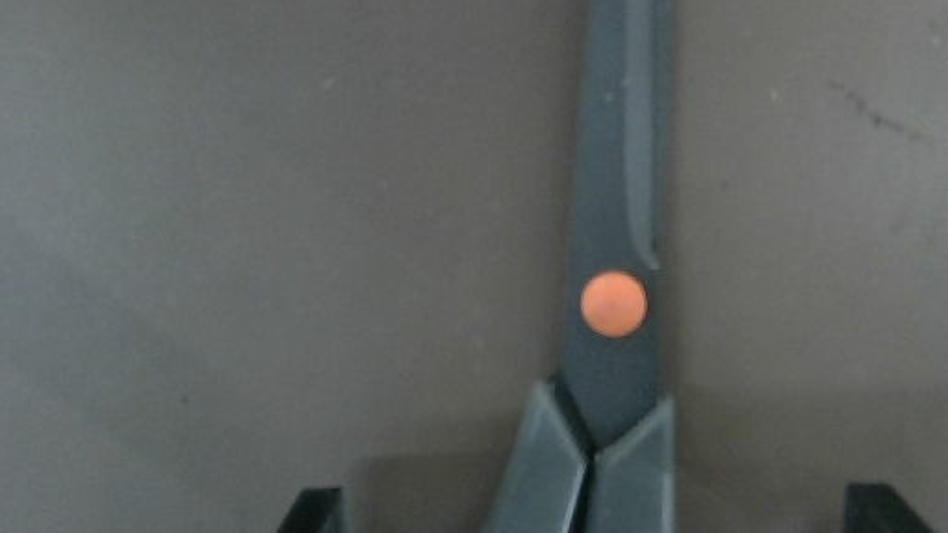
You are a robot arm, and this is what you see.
Estimate the sideways and vertical offset of the blade at pixel [611, 370] from the gripper's line of sight.
right 0.1 cm / up 3.1 cm

